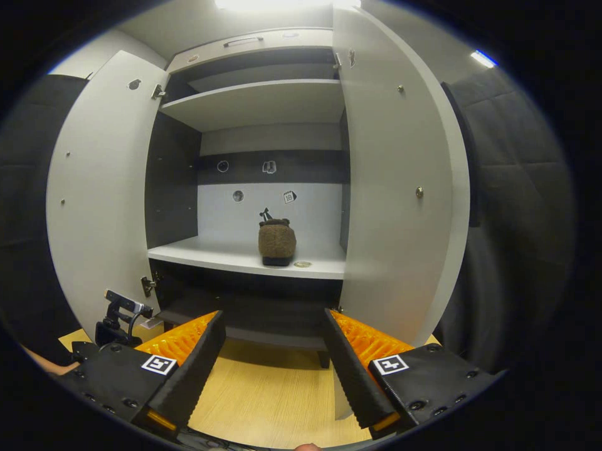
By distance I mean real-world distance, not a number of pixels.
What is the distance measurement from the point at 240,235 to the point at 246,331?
0.373 metres

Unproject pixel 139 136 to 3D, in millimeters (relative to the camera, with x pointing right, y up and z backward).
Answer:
(-364, 243, -305)

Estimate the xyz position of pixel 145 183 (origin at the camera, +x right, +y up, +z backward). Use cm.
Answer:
(-37.0, 12.2, -36.4)

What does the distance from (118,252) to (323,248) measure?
1.720 ft

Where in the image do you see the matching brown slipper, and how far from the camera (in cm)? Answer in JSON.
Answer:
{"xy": [277, 242], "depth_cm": 37.8}

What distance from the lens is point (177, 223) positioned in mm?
533

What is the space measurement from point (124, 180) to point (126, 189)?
24 mm

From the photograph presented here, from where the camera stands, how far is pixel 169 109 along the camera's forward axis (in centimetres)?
37.5

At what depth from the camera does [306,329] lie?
419 millimetres

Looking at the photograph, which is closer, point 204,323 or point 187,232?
point 204,323

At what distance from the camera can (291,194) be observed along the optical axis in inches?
25.21

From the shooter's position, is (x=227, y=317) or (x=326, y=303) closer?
(x=227, y=317)

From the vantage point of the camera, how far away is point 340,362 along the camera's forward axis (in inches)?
3.53

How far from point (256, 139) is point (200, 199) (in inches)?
12.51

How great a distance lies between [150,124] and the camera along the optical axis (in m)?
0.329

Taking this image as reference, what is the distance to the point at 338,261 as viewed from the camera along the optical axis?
1.408ft

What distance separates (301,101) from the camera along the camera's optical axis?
0.450 m

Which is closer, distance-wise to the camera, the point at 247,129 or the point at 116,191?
the point at 116,191
